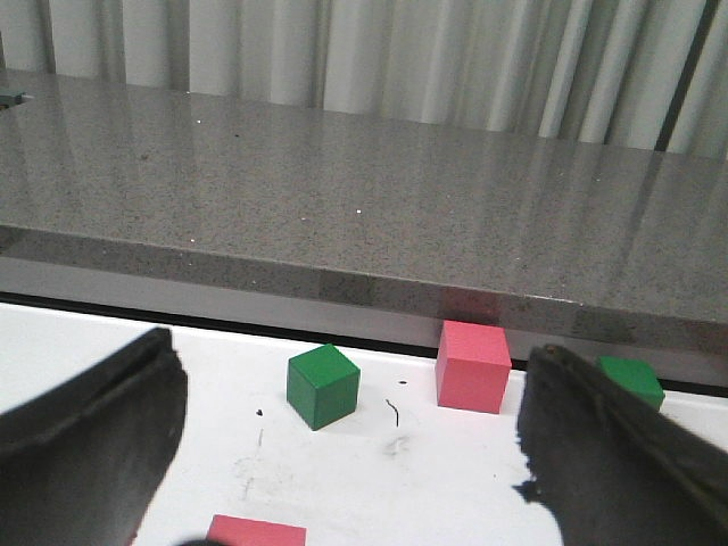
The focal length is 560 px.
The spot at column 251, row 84 sits 114.6 centimetres from the camera.
In terms of distance to the camera, between the spot at column 662, row 93 and the spot at column 191, row 166 the larger belongs to the spot at column 662, row 93.
From the look of it, the spot at column 584, row 140 is 112.2 centimetres from the camera.
Between the spot at column 11, row 360 and the spot at column 587, row 32, the one lying at greater depth is the spot at column 587, row 32.
